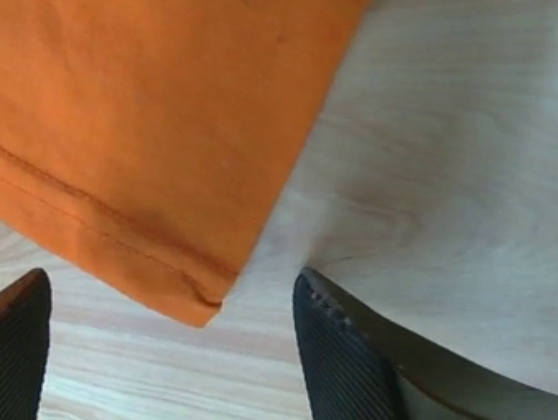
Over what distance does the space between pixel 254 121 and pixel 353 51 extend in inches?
0.94

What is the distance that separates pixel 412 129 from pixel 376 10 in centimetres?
2.4

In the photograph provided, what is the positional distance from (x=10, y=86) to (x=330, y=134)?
7.2 cm

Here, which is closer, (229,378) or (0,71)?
(0,71)

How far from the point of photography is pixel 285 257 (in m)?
0.15

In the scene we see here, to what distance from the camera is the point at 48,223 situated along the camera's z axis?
154 mm

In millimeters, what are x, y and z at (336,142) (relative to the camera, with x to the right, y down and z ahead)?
(11, -14, 132)

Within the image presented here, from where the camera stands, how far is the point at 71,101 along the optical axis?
0.14 m

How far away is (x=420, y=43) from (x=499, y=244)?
45 mm

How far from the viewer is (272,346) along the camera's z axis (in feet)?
0.55

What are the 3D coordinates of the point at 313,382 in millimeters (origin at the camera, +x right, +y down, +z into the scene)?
(7, 37, 139)

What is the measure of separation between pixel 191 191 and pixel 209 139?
0.047 ft

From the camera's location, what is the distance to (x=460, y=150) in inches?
5.02

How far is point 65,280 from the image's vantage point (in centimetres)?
17.0

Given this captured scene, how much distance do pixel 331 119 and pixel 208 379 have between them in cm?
8.8

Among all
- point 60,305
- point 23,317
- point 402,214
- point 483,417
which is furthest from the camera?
point 60,305

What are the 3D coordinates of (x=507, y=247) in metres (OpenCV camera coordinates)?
(0.045, 0.008, 0.137)

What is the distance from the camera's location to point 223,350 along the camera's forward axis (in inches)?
6.77

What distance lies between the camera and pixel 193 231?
149 millimetres

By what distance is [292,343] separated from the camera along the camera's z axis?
165 mm

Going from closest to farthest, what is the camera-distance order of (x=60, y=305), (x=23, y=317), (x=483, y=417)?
(x=483, y=417) → (x=23, y=317) → (x=60, y=305)
